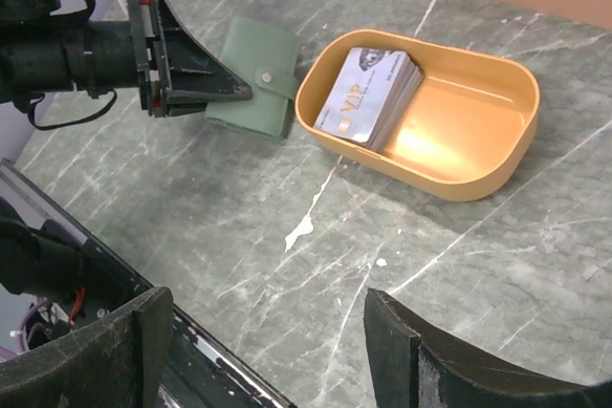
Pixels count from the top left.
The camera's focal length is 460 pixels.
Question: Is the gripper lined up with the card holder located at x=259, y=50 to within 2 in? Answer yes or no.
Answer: no

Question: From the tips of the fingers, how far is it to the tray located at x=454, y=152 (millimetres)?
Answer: 267 mm

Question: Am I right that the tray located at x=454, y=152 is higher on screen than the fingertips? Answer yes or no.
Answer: yes

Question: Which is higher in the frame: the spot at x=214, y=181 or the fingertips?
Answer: the spot at x=214, y=181

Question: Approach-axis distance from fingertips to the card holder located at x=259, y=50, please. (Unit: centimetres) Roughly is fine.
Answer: 34 cm

